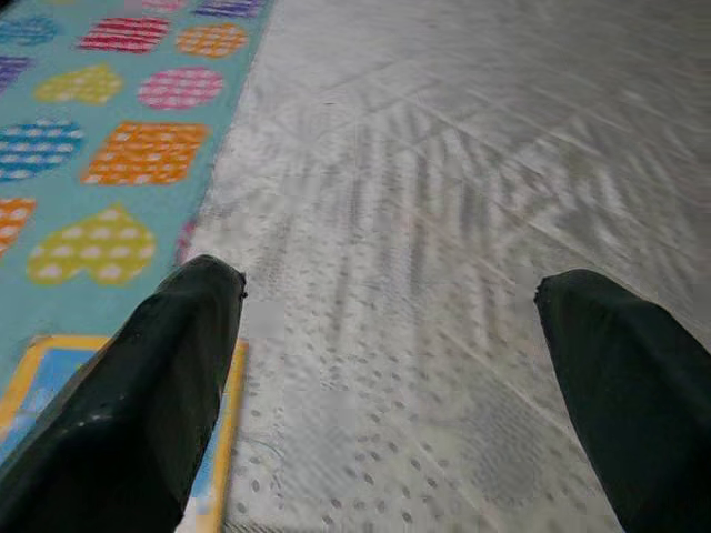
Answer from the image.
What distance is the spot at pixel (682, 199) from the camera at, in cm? 57.3 cm
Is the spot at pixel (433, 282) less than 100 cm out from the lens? Yep
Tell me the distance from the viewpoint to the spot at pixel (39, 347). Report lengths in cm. 39.3 cm
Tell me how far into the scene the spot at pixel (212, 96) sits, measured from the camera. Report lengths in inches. 27.4 in
